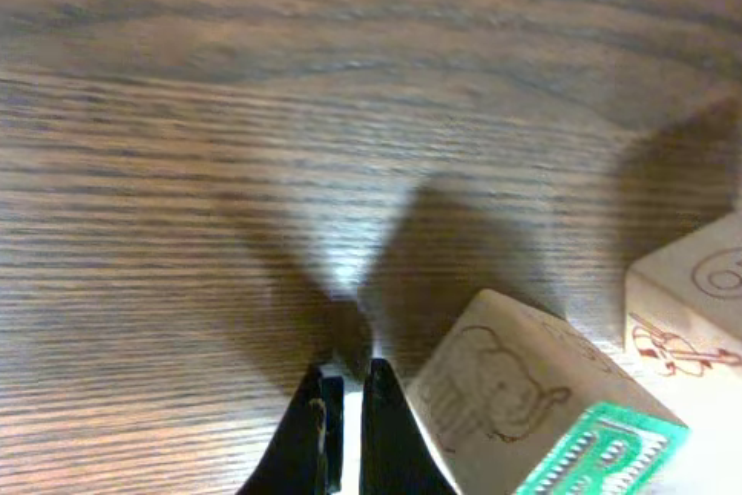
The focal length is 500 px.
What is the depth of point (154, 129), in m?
0.07
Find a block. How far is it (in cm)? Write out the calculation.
Location: (722, 290)
Edges: (724, 218), (724, 425)
Size in the image = 425 − 218 = 207 px
Real size ≈ 4.3 cm
Depth = focal length × real size ÷ size in the image = 500 × 4.3 ÷ 207 = 10.4 cm
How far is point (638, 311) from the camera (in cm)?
10.8
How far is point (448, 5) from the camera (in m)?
0.07
